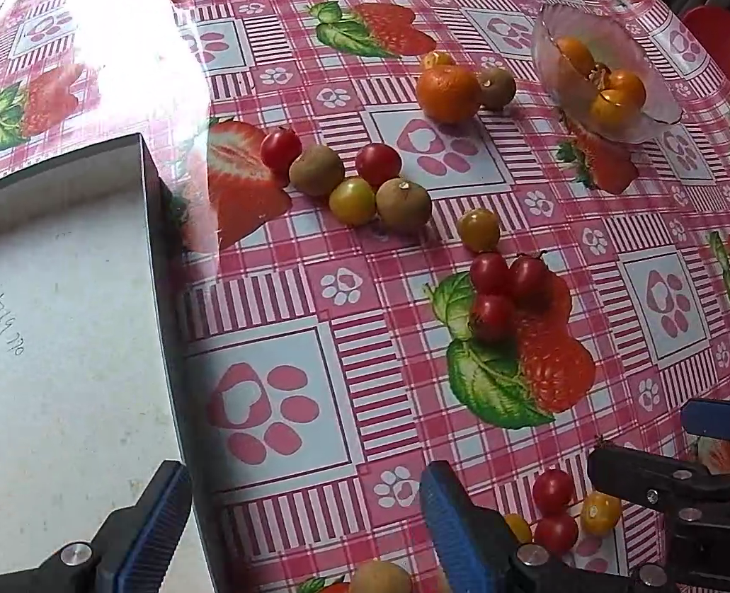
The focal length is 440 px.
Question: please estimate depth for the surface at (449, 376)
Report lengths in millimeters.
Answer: 194 millimeters

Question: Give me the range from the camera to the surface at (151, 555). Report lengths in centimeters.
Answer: 7 centimeters

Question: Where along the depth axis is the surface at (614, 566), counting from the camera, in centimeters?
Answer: 17 centimeters

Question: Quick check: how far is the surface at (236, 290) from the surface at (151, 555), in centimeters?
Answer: 14 centimeters

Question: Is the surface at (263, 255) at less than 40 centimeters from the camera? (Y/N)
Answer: Y

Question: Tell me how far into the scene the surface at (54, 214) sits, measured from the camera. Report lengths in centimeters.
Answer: 19 centimeters

